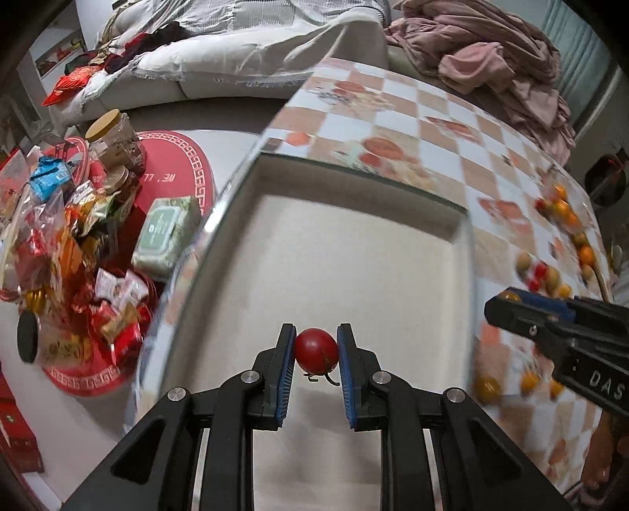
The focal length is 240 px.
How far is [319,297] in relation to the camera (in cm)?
18.7

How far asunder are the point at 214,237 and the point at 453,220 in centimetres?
21.9

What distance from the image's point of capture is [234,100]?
112.4 centimetres

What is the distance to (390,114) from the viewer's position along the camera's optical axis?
11.86 inches

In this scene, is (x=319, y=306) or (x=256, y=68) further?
(x=256, y=68)

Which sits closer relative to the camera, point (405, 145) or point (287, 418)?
point (287, 418)

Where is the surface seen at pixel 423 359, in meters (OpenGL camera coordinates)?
(0.086, -0.073, -0.173)

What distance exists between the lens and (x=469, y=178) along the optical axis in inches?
10.32

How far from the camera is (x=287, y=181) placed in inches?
8.84

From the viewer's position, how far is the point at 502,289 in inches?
8.06

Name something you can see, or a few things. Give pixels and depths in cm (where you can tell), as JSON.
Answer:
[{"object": "red tomato", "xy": [317, 351], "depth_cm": 10.7}, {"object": "tan lid", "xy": [104, 124]}, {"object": "tray", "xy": [451, 208], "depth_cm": 20.1}, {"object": "green box", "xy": [167, 232], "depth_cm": 34.9}, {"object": "red round mat", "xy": [173, 173], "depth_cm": 47.7}]

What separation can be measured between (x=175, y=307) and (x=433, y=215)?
10.00 inches

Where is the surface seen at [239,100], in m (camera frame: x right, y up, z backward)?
(-0.457, 0.984, -1.120)

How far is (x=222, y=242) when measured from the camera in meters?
0.183

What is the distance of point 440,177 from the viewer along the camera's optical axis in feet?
0.837

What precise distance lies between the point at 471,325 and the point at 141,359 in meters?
0.279

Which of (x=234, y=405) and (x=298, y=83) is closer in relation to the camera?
(x=234, y=405)

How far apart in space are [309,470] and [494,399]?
0.595 feet
